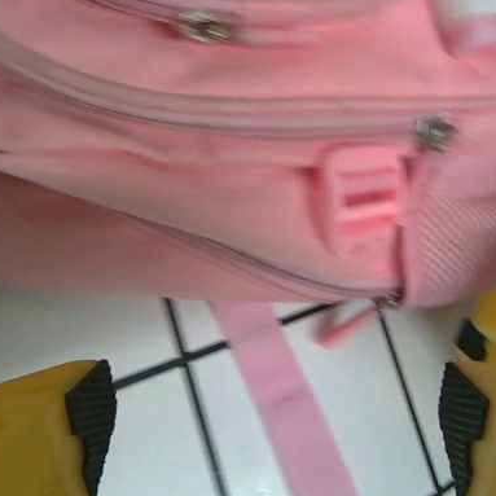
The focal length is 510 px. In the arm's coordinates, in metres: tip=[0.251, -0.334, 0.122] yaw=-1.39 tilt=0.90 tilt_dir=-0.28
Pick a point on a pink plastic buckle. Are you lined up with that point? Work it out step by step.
Pink plastic buckle: at (363, 178)
Going straight down, the gripper lands at: (123, 376)
Offset right in the picture ≈ 0.056 m
Offset up in the picture ≈ 0.064 m
Picture right, in the arm's axes = (cos(yaw), sin(yaw)) = (cos(-1.39), sin(-1.39)) = (0.180, -0.984)
Picture up, in the arm's axes = (-sin(yaw), cos(yaw)) = (0.984, 0.180)
Move = offset right × picture right + offset up × picture up = 0.056 × (0.180, -0.984) + 0.064 × (0.984, 0.180) = (0.073, -0.044) m
Target = tip + move = (0.251, -0.334) + (0.073, -0.044) = (0.324, -0.378) m
Length of the move = √(0.073² + (-0.044)²) = 0.085 m
Lined up (within 0.02 m)? 0.085 ≥ 0.02, so no
